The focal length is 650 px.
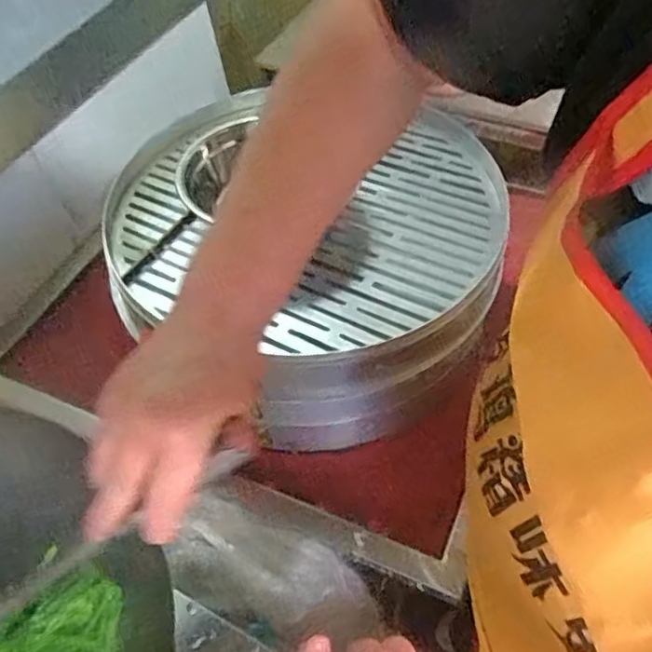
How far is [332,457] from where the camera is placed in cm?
71.5

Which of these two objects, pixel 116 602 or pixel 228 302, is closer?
pixel 228 302

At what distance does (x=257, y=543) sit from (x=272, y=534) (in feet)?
0.055

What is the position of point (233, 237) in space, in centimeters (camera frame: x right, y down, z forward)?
(-5.4, -5.2, 37.7)

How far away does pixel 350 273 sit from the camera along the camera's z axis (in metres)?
0.667

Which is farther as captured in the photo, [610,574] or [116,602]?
[116,602]

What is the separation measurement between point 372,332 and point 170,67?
0.621 m

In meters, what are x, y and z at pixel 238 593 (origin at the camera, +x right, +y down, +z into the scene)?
(-0.084, 0.258, 0.627)

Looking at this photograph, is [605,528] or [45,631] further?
[45,631]

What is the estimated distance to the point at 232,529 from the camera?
2.096ft

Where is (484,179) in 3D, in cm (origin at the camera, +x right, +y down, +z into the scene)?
(18.6, -17.2, 76.1)

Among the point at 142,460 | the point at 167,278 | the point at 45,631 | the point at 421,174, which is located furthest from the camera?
the point at 421,174

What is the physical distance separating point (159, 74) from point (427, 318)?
2.010 feet

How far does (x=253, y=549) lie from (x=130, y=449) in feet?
1.068

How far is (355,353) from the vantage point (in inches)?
23.32

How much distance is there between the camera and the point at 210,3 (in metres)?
1.068

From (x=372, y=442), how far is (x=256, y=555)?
173 mm

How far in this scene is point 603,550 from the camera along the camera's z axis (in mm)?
234

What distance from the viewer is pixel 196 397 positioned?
35.7cm

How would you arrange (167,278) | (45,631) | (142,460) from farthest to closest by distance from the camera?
(167,278), (45,631), (142,460)

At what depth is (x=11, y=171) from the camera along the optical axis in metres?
0.751

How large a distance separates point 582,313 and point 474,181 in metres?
0.551

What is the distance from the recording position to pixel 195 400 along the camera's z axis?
1.169 feet
